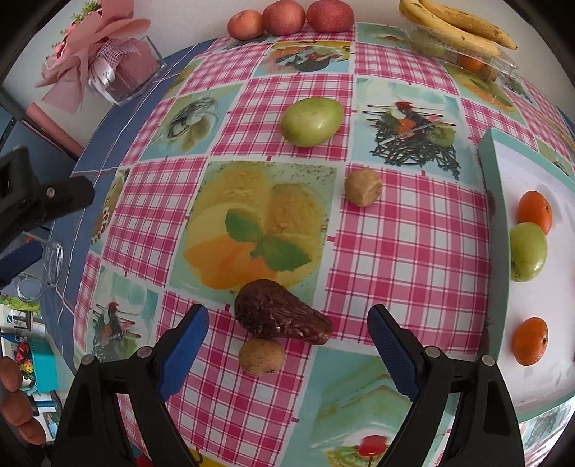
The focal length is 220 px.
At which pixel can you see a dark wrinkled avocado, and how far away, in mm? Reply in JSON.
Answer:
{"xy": [280, 314], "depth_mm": 108}

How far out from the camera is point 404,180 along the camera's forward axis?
5.51 inches

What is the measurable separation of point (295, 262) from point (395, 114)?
0.160 m

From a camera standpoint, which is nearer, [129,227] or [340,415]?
[340,415]

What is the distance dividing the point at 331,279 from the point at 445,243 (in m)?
0.085

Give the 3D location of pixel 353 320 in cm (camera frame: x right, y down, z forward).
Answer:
(4.1, 4.5, 12.5)

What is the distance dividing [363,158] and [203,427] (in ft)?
0.792

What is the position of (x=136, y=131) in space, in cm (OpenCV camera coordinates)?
(-22.9, -17.7, 24.5)

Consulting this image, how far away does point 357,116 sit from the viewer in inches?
6.42

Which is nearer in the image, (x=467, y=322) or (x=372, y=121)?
(x=467, y=322)

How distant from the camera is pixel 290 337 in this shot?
0.111 m

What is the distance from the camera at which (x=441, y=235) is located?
124 millimetres

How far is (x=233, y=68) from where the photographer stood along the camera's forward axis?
0.735ft

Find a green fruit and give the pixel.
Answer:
(528, 252)

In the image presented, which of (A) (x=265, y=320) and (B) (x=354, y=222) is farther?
(B) (x=354, y=222)

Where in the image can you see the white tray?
(493, 229)

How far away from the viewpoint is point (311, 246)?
143 millimetres

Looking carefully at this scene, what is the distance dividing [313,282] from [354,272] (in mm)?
26

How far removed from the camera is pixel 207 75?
0.769 feet

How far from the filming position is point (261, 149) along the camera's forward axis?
0.567ft

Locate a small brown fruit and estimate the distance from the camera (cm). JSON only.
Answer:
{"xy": [261, 356], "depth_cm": 11.0}
